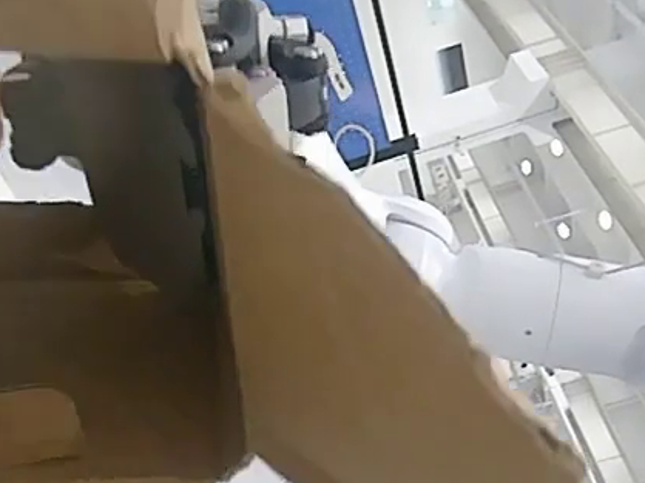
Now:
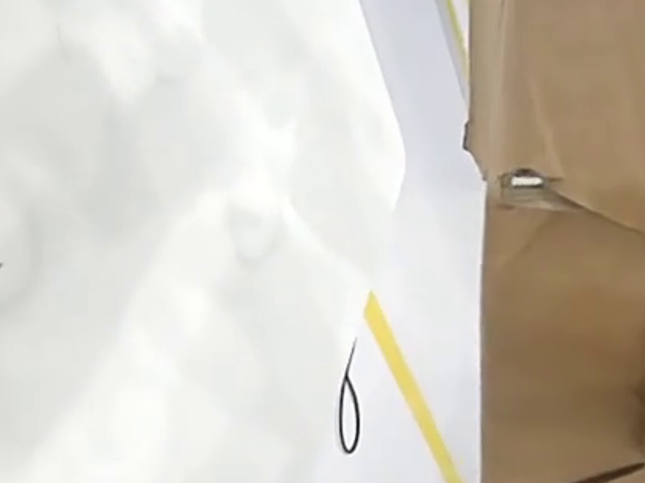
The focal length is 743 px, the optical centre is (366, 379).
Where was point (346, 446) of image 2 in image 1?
out of view
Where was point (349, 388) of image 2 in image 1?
hidden
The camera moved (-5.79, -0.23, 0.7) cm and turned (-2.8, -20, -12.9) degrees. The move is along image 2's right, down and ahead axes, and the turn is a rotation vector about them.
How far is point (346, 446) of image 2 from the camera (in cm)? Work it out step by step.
Match in image 1: out of view, so can't triangulate
Depth by eye ≈ 190.8 cm
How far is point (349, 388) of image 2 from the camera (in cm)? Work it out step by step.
Match in image 1: hidden, so can't triangulate
Depth by eye ≈ 195.0 cm
